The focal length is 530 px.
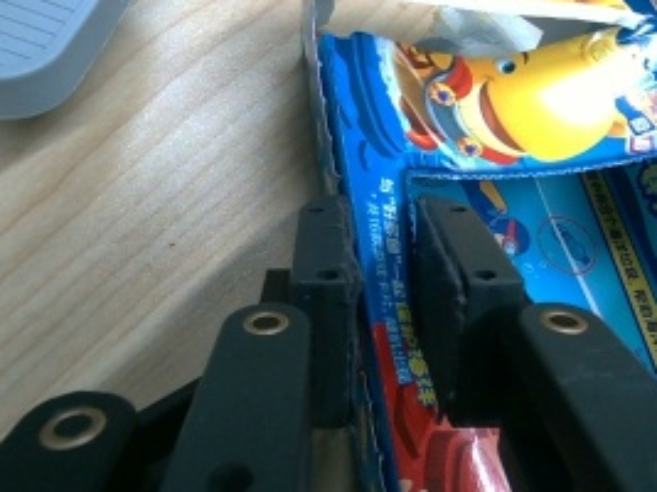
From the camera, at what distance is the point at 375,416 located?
0.09 meters

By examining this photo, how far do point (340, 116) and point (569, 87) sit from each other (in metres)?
0.06

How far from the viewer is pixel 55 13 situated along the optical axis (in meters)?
0.09

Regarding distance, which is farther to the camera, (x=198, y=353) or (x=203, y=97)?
(x=203, y=97)

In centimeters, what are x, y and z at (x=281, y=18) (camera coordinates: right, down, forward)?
(-1.3, -6.4, 15.1)

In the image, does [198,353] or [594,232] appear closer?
[198,353]

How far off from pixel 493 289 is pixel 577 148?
6.1 centimetres

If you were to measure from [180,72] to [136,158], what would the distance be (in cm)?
2.8

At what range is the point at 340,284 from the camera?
77 millimetres

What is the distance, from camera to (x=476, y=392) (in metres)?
0.08

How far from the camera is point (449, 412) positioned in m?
0.08

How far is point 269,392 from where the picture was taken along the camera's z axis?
0.06m

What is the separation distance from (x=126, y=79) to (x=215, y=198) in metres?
0.04

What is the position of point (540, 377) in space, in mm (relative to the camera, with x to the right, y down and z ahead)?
(26, 16, 63)

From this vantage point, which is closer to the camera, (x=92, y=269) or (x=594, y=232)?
(x=92, y=269)

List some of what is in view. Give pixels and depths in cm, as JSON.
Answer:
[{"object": "box", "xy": [564, 148], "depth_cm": 11.9}]

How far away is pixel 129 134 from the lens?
12.2 centimetres

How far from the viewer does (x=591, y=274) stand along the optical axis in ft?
0.43
